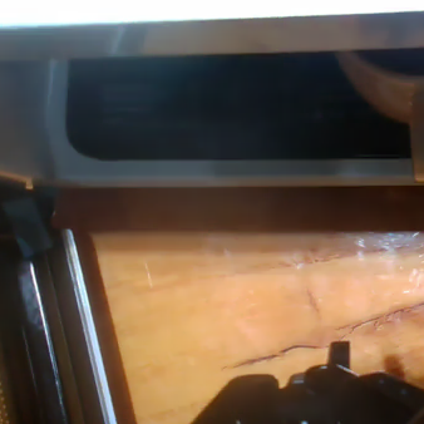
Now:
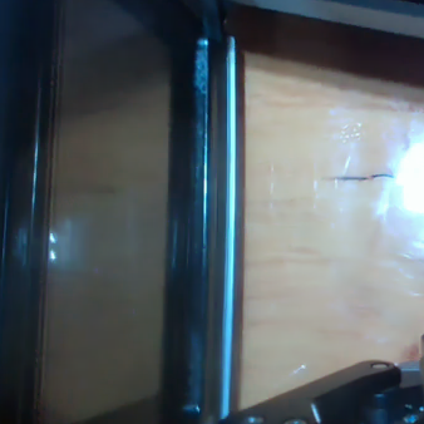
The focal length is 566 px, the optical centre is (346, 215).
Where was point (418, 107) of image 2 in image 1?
[315, 256]
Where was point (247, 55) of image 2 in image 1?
[96, 237]
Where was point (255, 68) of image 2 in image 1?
[109, 250]
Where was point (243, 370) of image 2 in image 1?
out of view
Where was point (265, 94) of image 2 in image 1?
[128, 280]
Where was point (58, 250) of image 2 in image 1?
out of view
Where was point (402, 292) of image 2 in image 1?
out of view
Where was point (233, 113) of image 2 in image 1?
[92, 322]
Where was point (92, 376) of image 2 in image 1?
out of view
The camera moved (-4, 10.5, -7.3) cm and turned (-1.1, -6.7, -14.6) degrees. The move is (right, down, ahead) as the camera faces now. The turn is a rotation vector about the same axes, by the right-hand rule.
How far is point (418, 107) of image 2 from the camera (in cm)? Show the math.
Same point in image 1: (315, 256)
Lens distortion: small
Corrected for the turn = (315, 256) rotated by (1.1, 6.7, 14.6) degrees = (373, 244)
Disparity in y = 244 − 107 = 137 px
Pixels from centre = 244 − 215 = 29 px
Depth = (focal length × move down − pixels from centre × move ahead) ÷ disparity = (566 × 10.5 − 29 × (-7.3)) ÷ 137 = (5943 − (-211.7)) ÷ 137 = 6154.7 ÷ 137 = 44.9 cm
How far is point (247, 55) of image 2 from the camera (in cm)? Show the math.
Same point in image 1: (96, 237)
Lens distortion: small
Corrected for the turn = (96, 237) rotated by (1.1, 6.7, 14.6) degrees = (175, 173)
Disparity in y = 173 − 55 = 118 px
Pixels from centre = 173 − 215 = -42 px
Depth = (focal length × move down − pixels from centre × move ahead) ÷ disparity = (566 × 10.5 − (-42) × (-7.3)) ÷ 118 = (5943 − 306.6) ÷ 118 = 5636.4 ÷ 118 = 47.8 cm
